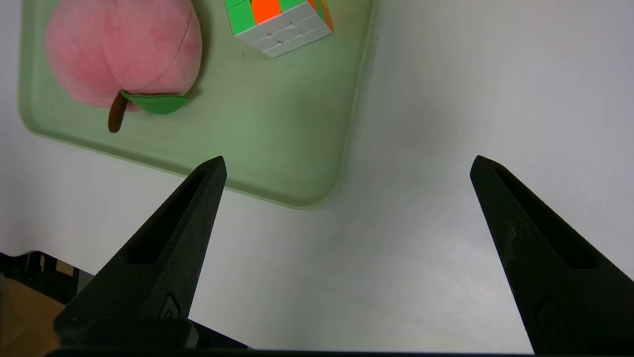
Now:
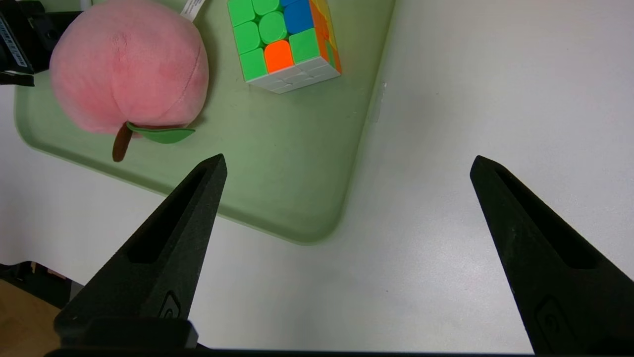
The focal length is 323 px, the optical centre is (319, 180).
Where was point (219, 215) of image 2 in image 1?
hidden
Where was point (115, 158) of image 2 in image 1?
[111, 129]
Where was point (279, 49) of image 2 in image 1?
out of view
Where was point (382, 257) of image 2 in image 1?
[383, 216]
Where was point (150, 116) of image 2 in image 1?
[143, 80]
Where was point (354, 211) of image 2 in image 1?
[352, 171]
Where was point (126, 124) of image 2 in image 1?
[120, 92]
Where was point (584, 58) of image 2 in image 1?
out of view
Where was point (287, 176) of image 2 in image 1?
[283, 141]
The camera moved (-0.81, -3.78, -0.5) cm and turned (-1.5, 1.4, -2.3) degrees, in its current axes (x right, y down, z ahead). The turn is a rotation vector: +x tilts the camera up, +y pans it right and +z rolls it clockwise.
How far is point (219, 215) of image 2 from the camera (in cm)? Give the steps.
In image 1: hidden, so can't triangulate
Depth ≈ 28.9 cm
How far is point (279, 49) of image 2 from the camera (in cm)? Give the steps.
In image 1: out of view, so can't triangulate
Depth ≈ 20.2 cm
